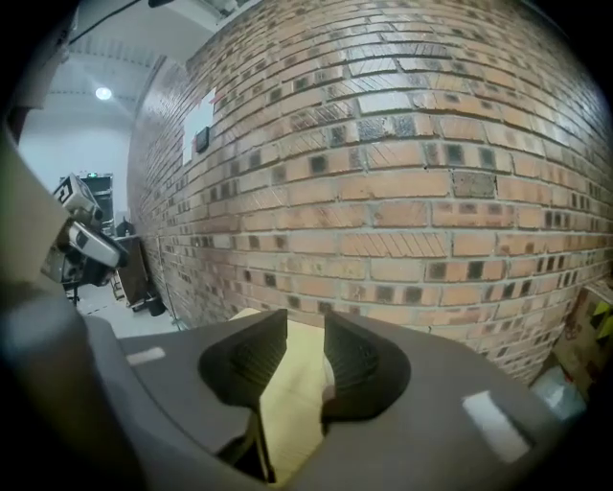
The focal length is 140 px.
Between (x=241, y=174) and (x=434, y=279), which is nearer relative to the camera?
(x=434, y=279)

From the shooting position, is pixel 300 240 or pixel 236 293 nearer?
pixel 300 240

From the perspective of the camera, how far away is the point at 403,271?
0.277 meters

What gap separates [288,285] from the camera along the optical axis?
1.344 feet

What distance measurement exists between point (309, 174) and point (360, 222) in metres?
0.161

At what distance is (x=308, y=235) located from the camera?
0.352m

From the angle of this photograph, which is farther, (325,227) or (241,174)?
(241,174)

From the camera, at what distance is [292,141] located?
318 mm

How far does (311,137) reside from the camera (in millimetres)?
298

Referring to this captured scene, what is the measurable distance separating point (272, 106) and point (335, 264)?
0.464 m

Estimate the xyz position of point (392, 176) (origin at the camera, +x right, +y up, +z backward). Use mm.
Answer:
(171, 127, -252)

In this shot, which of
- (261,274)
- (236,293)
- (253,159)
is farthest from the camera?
(236,293)

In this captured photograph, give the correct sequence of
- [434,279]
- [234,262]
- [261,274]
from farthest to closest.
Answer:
[234,262], [261,274], [434,279]

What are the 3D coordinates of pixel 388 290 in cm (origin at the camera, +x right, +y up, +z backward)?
(18.7, -11.3, -29.7)

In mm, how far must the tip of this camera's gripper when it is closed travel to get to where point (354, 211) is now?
248

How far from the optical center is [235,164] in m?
0.408

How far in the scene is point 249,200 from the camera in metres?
0.409

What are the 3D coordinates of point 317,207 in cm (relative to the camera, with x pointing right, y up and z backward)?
(2.5, 7.6, -32.9)

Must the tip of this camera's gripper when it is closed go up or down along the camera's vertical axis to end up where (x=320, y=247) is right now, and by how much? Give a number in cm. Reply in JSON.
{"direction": "up", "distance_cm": 3.5}

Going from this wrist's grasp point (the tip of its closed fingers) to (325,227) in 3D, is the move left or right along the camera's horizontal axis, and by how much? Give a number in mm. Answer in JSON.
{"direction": "right", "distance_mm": 49}

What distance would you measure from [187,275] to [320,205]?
3.037 ft

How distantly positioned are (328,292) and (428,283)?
24.1 centimetres

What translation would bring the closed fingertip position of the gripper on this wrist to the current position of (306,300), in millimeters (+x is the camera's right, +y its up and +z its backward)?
(5, -118, -289)

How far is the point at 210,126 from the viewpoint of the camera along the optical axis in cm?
43.3

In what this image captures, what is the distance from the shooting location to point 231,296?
555 mm

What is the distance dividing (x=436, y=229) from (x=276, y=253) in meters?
0.391

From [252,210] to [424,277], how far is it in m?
0.475
